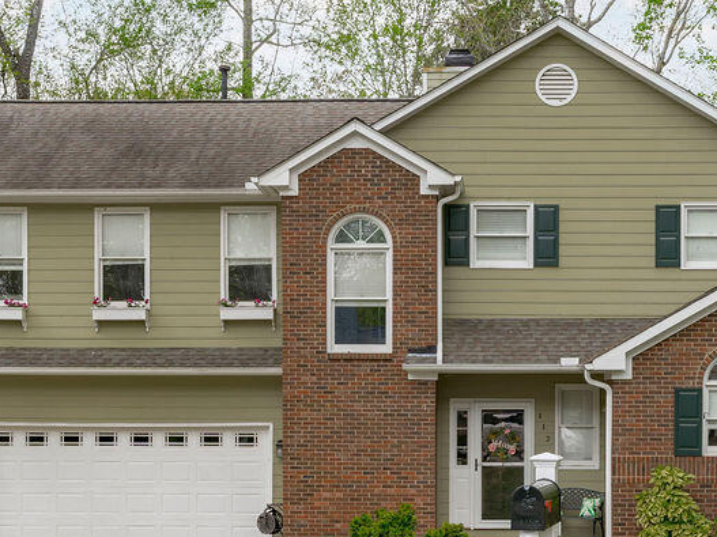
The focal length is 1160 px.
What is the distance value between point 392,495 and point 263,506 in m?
2.63

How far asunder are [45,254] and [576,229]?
810 cm

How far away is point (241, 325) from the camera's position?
17814 millimetres

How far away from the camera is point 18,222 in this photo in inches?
711

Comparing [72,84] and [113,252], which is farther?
[72,84]

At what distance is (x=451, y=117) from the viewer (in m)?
17.4

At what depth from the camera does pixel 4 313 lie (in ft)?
58.2

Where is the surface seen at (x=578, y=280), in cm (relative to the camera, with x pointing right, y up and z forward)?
(328, -18, 1729)

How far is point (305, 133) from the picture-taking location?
19.6 m

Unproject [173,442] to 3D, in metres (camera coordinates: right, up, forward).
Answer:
(-2.85, -2.68, 17.86)

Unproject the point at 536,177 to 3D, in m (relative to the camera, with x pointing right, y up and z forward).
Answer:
(2.65, 1.35, 17.34)

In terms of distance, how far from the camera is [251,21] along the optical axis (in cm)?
3149

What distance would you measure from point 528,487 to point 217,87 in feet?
77.5

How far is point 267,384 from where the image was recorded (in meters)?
17.7

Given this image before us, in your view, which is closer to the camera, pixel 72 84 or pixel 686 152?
pixel 686 152

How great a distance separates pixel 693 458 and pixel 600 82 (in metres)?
5.77

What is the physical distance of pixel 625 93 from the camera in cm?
1737

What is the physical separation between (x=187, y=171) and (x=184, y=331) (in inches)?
97.5

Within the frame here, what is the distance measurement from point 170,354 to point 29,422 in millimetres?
2436

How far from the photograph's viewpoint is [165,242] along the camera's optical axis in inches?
708

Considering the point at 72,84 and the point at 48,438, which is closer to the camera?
the point at 48,438
